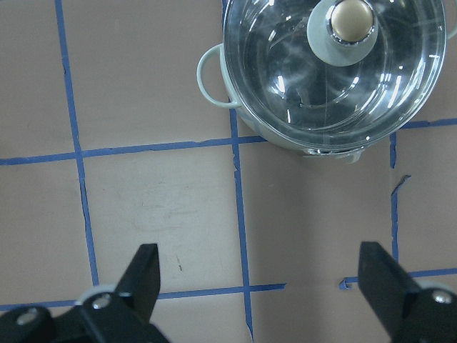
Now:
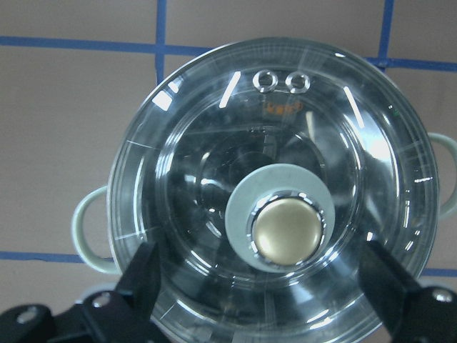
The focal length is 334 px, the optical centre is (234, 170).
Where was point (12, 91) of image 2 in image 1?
[115, 22]
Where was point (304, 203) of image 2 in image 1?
[358, 0]
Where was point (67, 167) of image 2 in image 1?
[161, 75]
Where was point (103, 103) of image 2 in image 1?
[183, 22]
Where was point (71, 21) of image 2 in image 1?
out of view
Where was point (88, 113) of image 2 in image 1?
[172, 31]
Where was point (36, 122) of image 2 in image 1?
[135, 43]
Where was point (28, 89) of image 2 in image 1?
[127, 19]
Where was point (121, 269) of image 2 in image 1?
[236, 94]
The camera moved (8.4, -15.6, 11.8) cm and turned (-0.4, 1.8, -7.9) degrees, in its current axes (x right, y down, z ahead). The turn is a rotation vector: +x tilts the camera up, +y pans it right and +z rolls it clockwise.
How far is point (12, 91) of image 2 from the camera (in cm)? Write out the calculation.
Same point in image 1: (115, 22)
Lens distortion: small
Corrected for the turn = (115, 22) rotated by (0.4, -1.8, 7.9) degrees = (125, 2)
Shift in x = 125 - 12 = 113 px
Pixels from centre = 125 - 234 = -109 px
Depth = (focal length × move right - pixels from centre × move ahead) / shift = (334 × 8.4 - (-109) × 11.8) / 113 = (2805.6 - (-1286.2)) / 113 = 4091.8 / 113 = 36.2 cm
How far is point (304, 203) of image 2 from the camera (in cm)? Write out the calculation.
Same point in image 1: (358, 0)
Lens distortion: small
Corrected for the turn = (358, 0) rotated by (0.4, -1.8, 7.9) degrees = (369, 17)
Shift in y = 17 - 203 = -186 px
Pixels from centre = 17 - 170 = -153 px
Depth = (focal length × move down - pixels from centre × move ahead) / shift = (334 × (-15.6) - (-153) × 11.8) / (-186) = (-5210.4 - (-1805.4)) / (-186) = -3405 / (-186) = 18.3 cm
